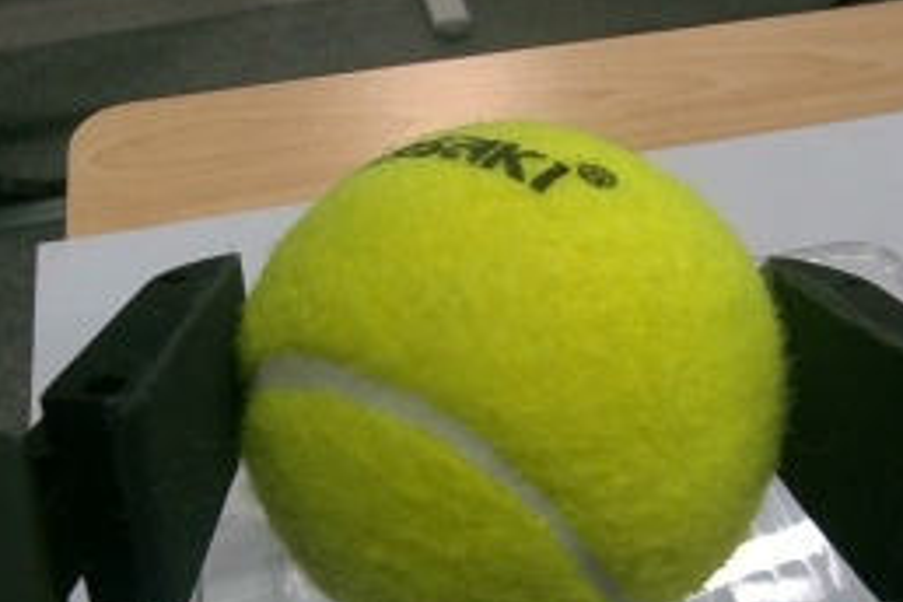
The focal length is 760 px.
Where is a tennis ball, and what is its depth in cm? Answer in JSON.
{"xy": [509, 330], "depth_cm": 7.7}
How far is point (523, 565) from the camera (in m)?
0.080
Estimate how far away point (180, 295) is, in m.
0.095
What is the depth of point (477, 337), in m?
0.077
